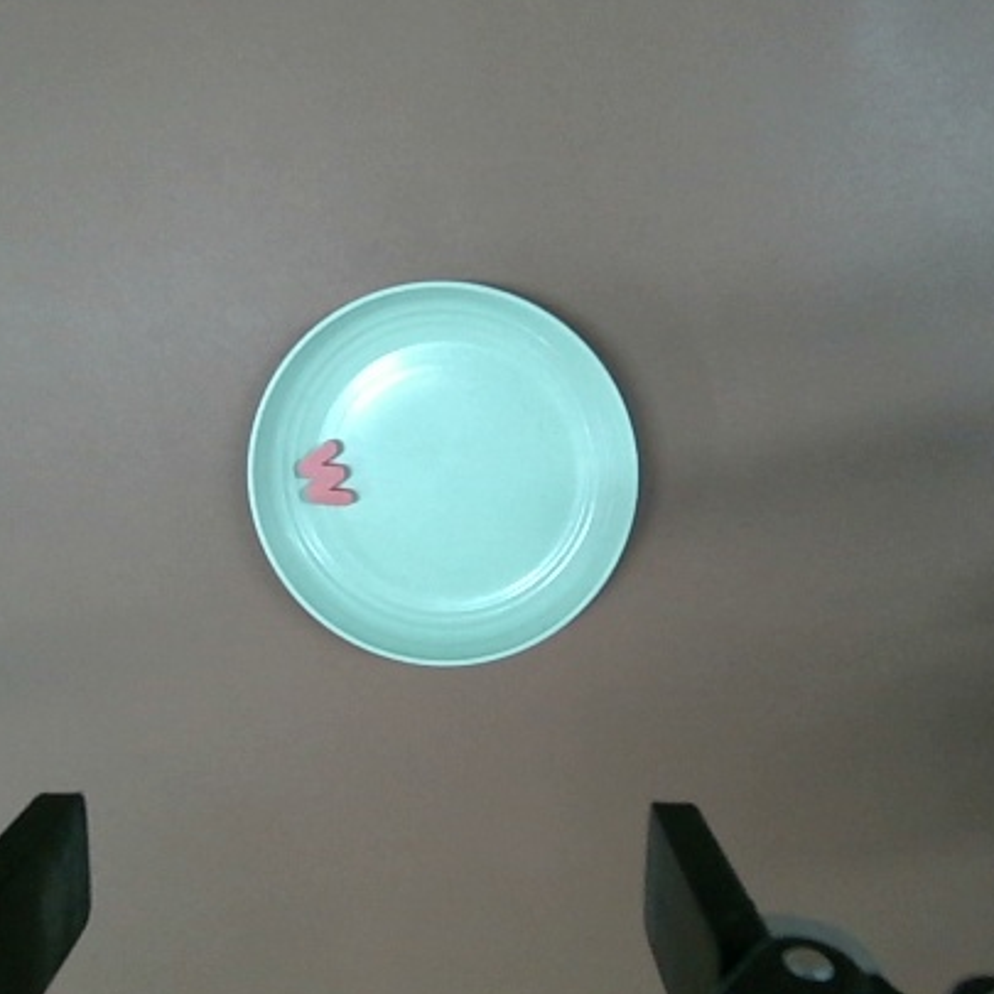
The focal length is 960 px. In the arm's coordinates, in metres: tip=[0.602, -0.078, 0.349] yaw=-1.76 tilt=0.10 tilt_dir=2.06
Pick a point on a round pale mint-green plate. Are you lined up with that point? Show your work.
Round pale mint-green plate: pixel (457, 521)
Where the gripper would land: (462, 505)
Gap right in the picture ~ -0.002 m
Gap up in the picture ~ -0.009 m
Picture right, in the arm's axes = (cos(yaw), sin(yaw)) = (cos(-1.76), sin(-1.76)) = (-0.188, -0.982)
Picture up, in the arm's axes = (-sin(yaw), cos(yaw)) = (0.982, -0.188)
Move = gap right * picture right + gap up * picture up = -0.002 * (-0.188, -0.982) + (-0.009) * (0.982, -0.188) = (-0.008, 0.004) m
Target = tip + move = (0.602, -0.078) + (-0.008, 0.004) = (0.594, -0.074) m
Distance to move = sqrt((-0.008)**2 + 0.004**2) = 0.009 m
Lined up (within 0.02 m)? 0.009 < 0.02, so yes
